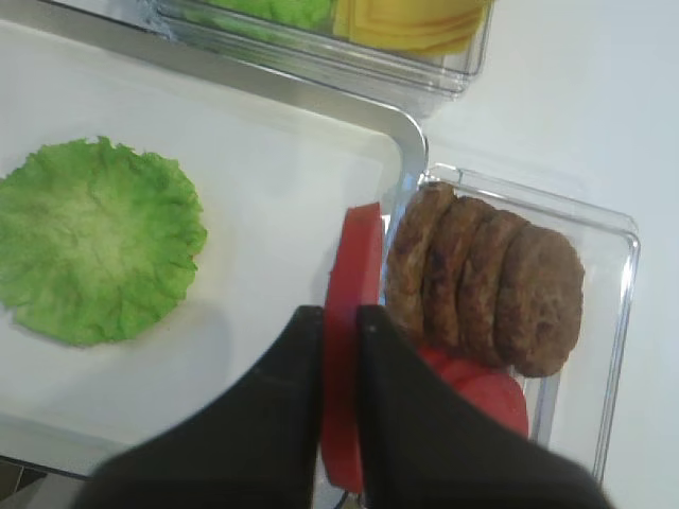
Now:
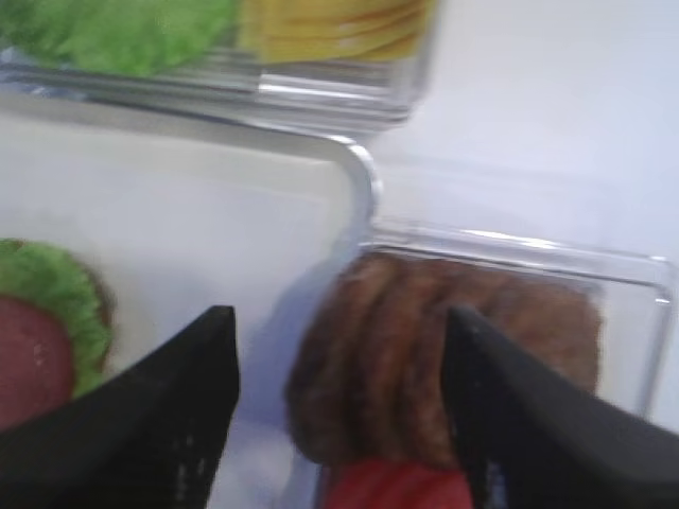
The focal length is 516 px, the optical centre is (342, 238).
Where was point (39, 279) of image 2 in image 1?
[151, 180]
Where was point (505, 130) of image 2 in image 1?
[515, 134]
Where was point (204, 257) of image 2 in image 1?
[281, 191]
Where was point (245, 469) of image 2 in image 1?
hidden
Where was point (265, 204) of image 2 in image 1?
[336, 157]
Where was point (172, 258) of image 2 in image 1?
[255, 188]
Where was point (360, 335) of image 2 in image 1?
[435, 226]
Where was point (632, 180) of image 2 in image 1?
[597, 182]
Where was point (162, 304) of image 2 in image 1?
[240, 225]
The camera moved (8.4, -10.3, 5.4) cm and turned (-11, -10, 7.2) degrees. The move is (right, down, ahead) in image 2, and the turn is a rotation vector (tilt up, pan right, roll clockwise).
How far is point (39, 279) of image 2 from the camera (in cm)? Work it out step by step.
Match in image 1: (151, 180)
Lens distortion: small
Corrected for the turn = (151, 180) rotated by (11, 10, -7.2) degrees = (231, 101)
Disparity in x = 231 - 39 = 192 px
Pixels from centre = 231 - 342 = -111 px
Depth = (focal length * move right - pixels from centre * move ahead) / disparity = (516 * 8.4 - (-111) * 5.4) / 192 = (4334.4 - (-599.4)) / 192 = 4933.8 / 192 = 25.7 cm
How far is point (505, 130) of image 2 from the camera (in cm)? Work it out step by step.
Match in image 1: (515, 134)
Lens distortion: small
Corrected for the turn = (515, 134) rotated by (11, 10, -7.2) degrees = (615, -19)
Disparity in y = -19 - 130 = -149 px
Pixels from centre = -19 - 238 = -257 px
Depth = (focal length * move down - pixels from centre * move ahead) / disparity = (516 * (-10.3) - (-257) * 5.4) / (-149) = (-5314.8 - (-1387.8)) / (-149) = -3927 / (-149) = 26.4 cm
